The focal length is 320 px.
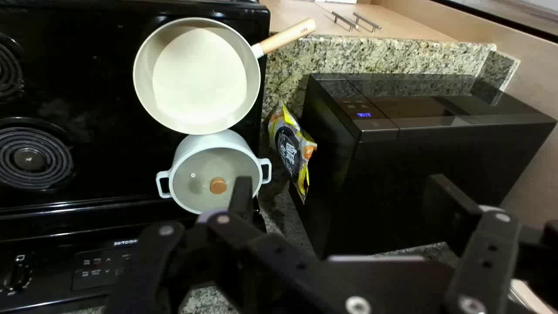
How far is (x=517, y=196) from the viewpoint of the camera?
1.051 metres

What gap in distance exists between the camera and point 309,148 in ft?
2.590

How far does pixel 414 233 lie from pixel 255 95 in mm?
644

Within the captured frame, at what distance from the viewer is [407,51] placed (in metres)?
1.027

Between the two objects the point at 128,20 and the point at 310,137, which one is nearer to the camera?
the point at 128,20

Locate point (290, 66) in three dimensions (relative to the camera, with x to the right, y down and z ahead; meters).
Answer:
(0.028, -0.267, 0.939)

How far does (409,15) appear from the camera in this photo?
148.6 centimetres

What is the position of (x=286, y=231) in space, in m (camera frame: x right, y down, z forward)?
(0.017, 0.254, 1.100)

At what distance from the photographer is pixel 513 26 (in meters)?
1.094

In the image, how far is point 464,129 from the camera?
2.588 feet

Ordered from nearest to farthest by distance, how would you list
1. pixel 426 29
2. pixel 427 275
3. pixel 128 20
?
1. pixel 427 275
2. pixel 128 20
3. pixel 426 29

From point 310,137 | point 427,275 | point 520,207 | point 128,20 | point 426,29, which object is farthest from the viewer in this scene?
point 426,29

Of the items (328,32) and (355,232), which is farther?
(328,32)

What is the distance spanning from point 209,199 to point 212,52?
0.397 m

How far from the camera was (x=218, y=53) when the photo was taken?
2.667 ft

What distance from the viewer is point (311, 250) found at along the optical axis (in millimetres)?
1023

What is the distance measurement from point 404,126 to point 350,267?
2.310 ft

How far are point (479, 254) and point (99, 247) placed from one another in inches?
37.69

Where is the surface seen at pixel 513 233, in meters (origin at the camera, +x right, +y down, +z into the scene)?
(0.078, 0.026, 0.107)

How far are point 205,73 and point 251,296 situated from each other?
798mm

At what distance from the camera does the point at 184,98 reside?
33.47 inches

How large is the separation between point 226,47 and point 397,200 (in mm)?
607
